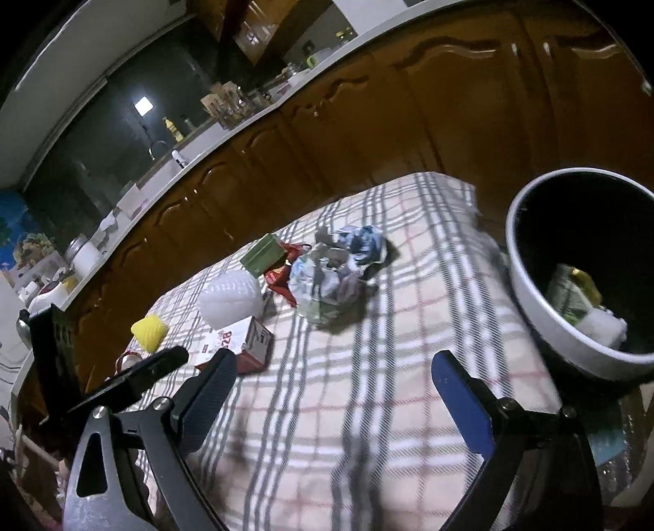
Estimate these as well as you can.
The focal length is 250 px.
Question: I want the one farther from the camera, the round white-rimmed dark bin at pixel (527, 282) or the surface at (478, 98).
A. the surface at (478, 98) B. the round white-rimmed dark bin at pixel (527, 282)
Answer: A

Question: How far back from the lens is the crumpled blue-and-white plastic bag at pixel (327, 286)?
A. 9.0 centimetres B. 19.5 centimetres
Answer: B

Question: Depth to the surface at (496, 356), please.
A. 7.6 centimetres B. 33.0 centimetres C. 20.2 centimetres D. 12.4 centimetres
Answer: D

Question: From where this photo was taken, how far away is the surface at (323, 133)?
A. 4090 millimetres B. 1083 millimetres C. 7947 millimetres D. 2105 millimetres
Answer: B

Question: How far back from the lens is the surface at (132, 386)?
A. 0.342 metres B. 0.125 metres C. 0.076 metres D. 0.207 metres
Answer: B

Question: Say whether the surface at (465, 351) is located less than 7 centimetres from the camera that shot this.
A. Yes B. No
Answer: B

